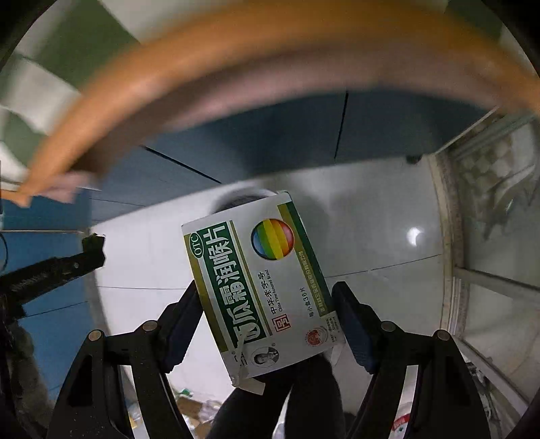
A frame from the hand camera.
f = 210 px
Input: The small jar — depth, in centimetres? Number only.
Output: not in this picture
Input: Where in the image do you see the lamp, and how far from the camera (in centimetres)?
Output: not visible
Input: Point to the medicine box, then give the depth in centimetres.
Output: (262, 287), 10.8 centimeters
